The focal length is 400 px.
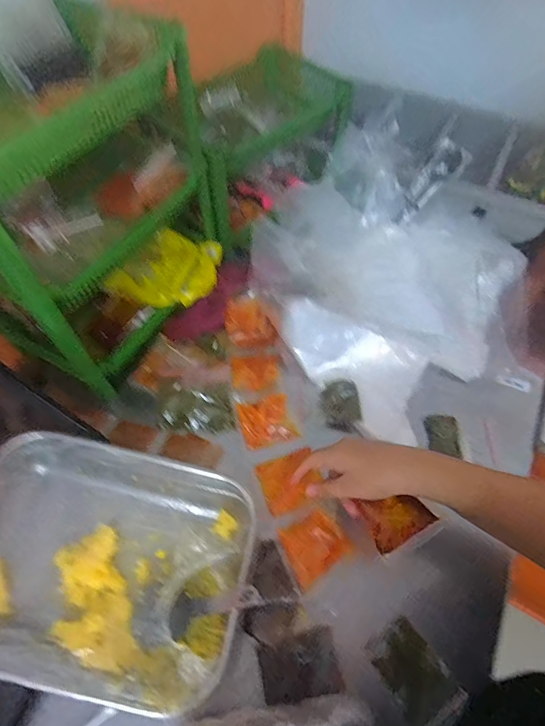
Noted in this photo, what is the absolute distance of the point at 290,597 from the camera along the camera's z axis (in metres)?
0.434

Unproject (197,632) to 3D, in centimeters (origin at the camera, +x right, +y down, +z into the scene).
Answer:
(-7.8, 28.4, 42.5)

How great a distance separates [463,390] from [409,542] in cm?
26.5

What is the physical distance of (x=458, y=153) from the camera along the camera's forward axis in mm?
666

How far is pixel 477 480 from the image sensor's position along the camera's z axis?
0.390m

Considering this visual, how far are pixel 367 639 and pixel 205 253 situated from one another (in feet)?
1.770

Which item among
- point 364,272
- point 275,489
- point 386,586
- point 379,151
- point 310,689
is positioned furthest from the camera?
point 379,151

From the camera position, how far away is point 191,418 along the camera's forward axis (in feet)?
1.771

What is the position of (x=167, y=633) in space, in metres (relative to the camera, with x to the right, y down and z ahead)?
(-0.097, 0.248, 0.370)

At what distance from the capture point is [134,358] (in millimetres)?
580

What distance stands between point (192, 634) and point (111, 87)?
59.3 centimetres

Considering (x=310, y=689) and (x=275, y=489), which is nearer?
(x=310, y=689)

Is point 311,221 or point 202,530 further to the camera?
point 311,221

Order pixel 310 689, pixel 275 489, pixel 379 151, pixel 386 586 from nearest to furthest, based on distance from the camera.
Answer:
pixel 310 689, pixel 386 586, pixel 275 489, pixel 379 151

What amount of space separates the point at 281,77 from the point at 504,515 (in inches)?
29.07

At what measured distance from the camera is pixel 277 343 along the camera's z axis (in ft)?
1.978

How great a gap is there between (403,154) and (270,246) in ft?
1.145

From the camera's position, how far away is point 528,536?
374 millimetres

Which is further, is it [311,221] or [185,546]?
[311,221]

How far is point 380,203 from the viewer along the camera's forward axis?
716 mm

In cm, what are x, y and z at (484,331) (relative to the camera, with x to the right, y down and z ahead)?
(32.3, -4.8, 61.7)

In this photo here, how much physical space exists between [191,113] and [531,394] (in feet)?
1.920

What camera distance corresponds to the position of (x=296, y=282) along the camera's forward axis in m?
0.543
